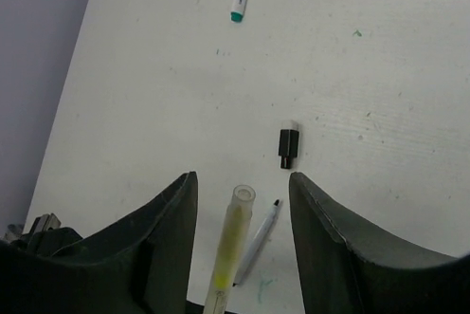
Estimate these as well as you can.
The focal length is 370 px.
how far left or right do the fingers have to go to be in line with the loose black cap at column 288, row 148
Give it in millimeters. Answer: right 36 millimeters
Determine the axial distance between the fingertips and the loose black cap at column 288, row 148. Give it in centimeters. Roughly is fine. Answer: around 10 centimeters
